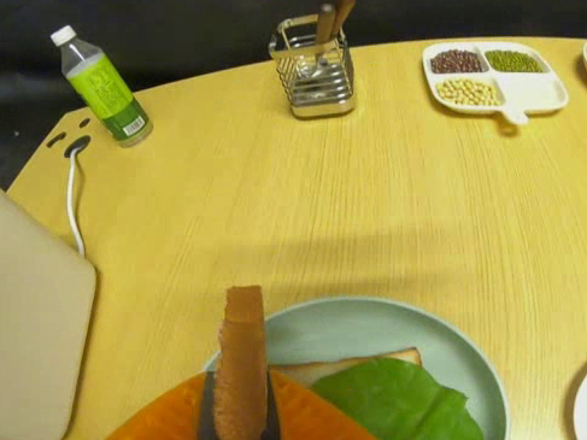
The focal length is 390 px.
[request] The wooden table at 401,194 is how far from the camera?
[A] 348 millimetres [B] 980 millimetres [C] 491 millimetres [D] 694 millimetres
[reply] A
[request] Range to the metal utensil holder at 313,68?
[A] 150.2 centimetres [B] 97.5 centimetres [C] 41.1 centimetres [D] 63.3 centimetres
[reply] C
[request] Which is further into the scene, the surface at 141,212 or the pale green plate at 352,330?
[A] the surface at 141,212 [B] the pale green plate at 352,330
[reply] A
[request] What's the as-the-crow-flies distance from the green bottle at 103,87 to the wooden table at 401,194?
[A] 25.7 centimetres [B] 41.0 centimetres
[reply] B
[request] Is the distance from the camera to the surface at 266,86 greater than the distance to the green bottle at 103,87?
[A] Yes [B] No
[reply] A
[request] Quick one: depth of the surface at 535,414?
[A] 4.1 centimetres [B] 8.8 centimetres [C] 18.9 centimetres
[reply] C
